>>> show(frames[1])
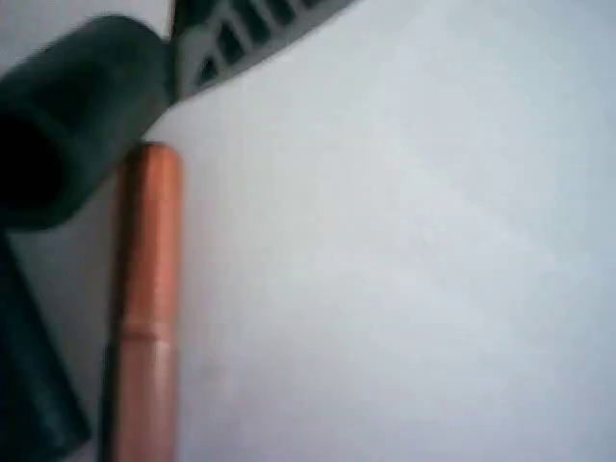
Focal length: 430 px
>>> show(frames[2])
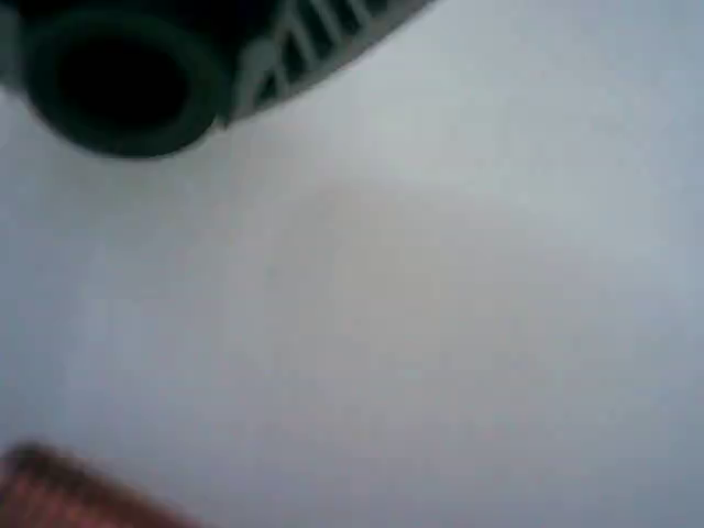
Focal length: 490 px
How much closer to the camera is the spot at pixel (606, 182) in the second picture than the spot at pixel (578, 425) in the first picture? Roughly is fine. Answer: 29 mm
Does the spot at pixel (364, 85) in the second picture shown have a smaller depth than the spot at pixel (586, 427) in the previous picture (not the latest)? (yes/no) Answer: Yes
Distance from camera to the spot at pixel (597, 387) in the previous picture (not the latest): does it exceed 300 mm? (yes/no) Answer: No
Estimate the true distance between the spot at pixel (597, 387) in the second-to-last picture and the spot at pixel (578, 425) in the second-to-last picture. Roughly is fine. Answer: 17 mm
